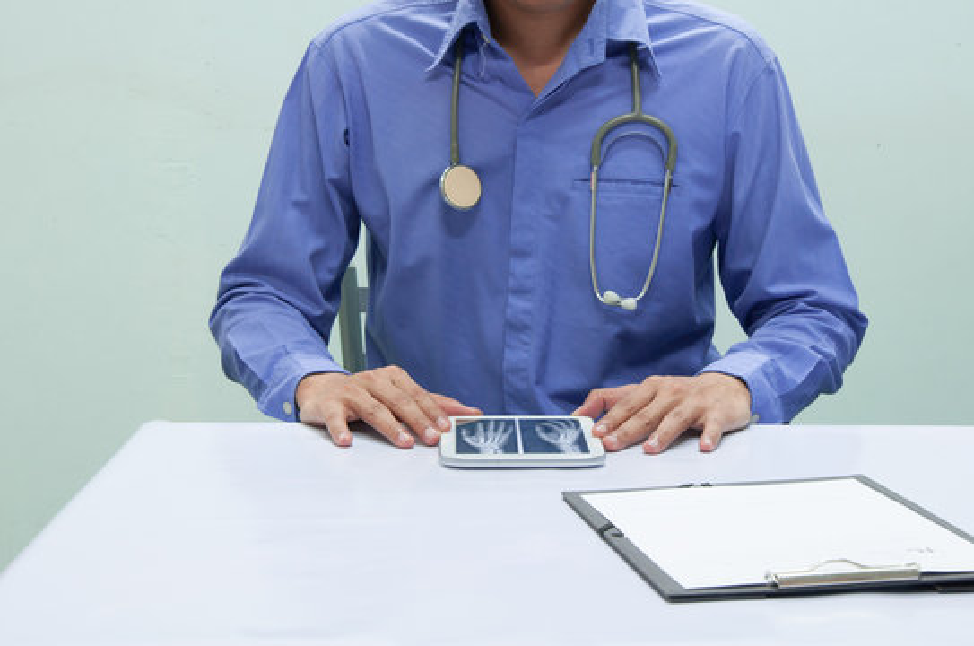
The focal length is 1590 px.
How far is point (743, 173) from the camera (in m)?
1.946
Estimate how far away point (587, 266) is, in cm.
192.8
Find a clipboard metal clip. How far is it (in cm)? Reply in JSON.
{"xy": [843, 575], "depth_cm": 123.4}
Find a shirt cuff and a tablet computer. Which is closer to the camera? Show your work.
Shirt cuff: at (754, 383), depth ~ 167.5 cm
Tablet computer: at (521, 442), depth ~ 152.1 cm
Compare the depths: 152.1 < 167.5
Closer to the camera: tablet computer
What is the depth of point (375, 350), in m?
2.093
